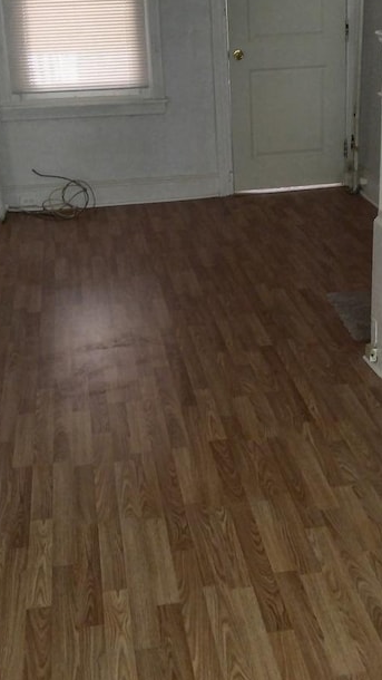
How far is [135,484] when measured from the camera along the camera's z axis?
121 inches

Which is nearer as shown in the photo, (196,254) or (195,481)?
(195,481)

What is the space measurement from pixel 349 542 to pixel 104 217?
387 centimetres

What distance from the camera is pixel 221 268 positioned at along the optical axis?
5.04 metres

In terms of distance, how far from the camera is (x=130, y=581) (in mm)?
2598

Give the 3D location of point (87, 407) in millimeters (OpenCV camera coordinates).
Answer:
(-402, 262, 3593)

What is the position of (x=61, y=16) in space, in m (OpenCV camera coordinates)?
(-0.83, -2.09, 5.96)

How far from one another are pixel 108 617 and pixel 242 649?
1.25 ft

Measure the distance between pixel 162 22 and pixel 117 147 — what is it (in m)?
0.87

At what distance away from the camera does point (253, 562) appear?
2.64 m

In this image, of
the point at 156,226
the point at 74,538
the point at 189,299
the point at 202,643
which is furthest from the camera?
the point at 156,226

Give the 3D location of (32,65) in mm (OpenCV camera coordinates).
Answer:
(-1034, -1799, 6061)

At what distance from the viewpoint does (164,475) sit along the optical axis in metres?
3.11

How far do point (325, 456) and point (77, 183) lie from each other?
372 cm

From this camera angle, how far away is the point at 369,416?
3.39 meters

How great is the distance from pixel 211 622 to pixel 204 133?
4472 mm

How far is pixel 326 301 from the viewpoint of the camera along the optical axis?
448cm

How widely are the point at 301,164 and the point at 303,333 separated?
270 cm

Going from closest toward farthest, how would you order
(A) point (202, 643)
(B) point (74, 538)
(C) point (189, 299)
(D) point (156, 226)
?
(A) point (202, 643), (B) point (74, 538), (C) point (189, 299), (D) point (156, 226)

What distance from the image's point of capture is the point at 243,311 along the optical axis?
442cm

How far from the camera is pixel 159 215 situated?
6.11m

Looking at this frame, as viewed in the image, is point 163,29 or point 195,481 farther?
point 163,29

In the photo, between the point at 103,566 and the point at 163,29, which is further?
the point at 163,29
